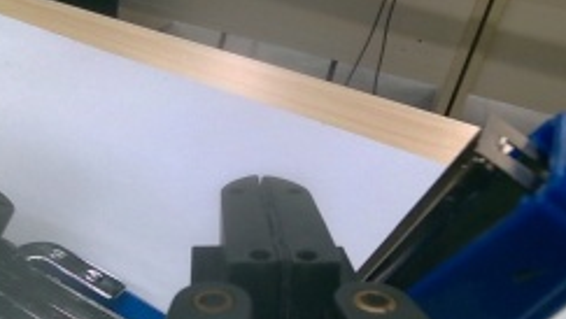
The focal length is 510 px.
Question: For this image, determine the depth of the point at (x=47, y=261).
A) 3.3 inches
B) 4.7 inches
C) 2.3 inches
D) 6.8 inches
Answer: D

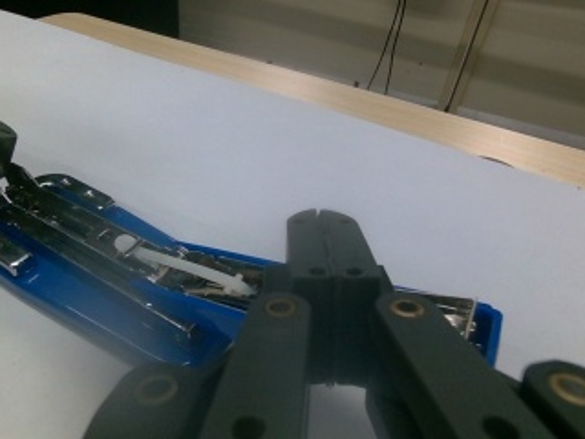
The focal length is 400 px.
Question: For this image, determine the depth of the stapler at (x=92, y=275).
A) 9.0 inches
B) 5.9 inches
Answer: B

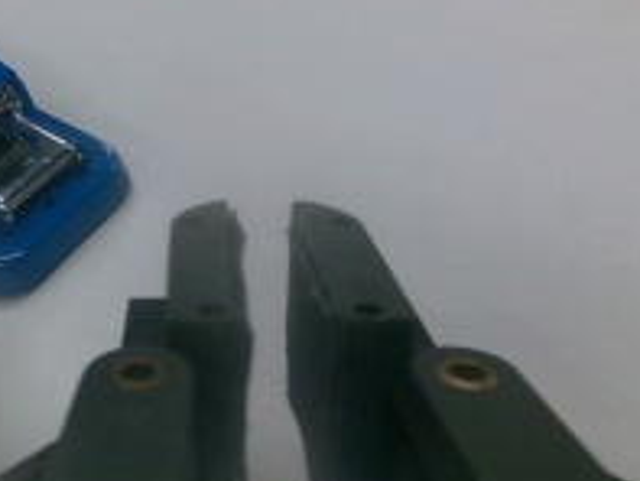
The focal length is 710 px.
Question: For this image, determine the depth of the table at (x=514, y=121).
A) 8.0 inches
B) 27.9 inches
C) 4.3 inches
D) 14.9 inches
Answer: A

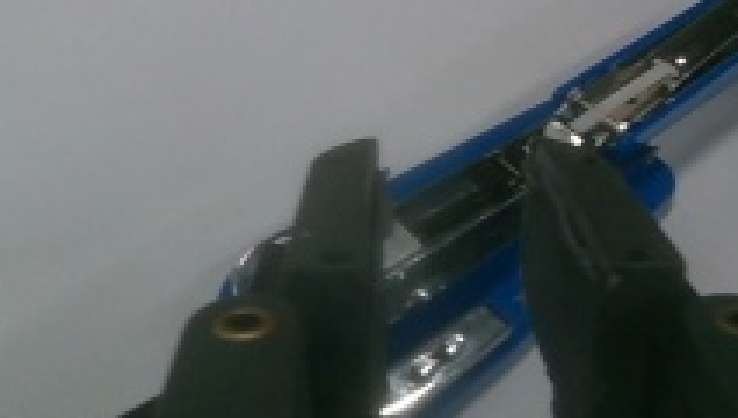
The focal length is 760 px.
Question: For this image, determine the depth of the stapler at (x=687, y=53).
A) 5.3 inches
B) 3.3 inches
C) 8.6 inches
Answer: C

